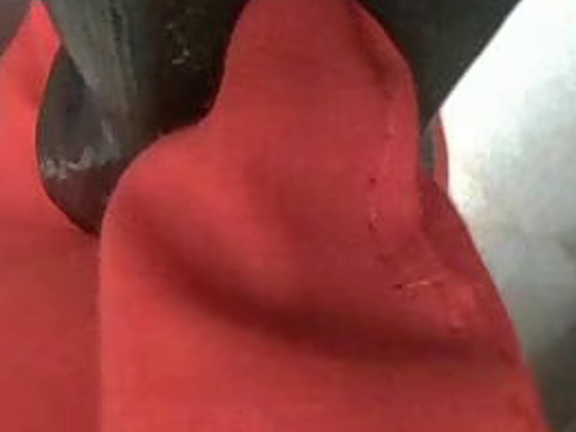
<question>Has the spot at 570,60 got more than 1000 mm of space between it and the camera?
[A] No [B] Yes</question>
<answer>A</answer>
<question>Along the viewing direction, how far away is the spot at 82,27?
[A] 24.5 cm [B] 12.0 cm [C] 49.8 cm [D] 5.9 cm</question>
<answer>D</answer>
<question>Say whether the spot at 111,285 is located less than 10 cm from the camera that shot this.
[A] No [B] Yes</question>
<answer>B</answer>
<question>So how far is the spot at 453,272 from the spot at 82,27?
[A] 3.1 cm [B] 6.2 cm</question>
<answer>A</answer>
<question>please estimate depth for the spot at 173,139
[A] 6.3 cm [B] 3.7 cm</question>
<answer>A</answer>
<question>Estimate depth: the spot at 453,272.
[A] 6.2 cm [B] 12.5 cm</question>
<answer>A</answer>
